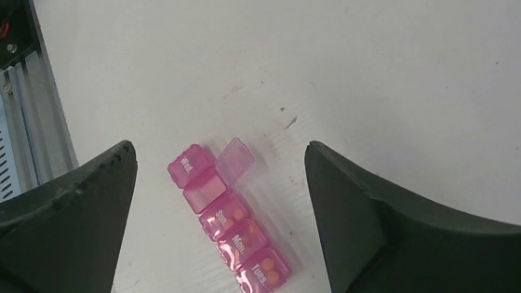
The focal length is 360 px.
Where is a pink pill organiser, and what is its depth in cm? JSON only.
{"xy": [206, 178], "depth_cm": 33.2}
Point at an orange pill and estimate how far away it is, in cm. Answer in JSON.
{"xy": [267, 265], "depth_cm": 29.0}
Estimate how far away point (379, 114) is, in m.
0.31
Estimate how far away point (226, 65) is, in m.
0.38
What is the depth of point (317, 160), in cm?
13.4
